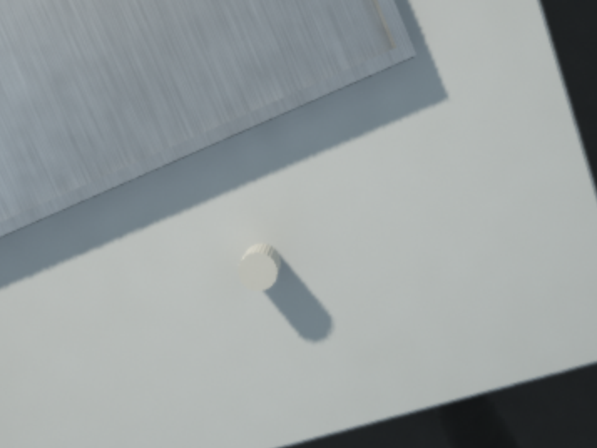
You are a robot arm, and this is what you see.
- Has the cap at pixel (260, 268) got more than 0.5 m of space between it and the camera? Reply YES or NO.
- NO.
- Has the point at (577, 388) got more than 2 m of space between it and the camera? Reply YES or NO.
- NO.
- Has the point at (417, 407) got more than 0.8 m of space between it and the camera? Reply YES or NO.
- NO.
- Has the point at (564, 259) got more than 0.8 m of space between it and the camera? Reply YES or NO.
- NO.
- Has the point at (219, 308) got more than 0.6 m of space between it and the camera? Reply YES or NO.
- NO.
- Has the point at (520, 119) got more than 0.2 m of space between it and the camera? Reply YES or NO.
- YES.
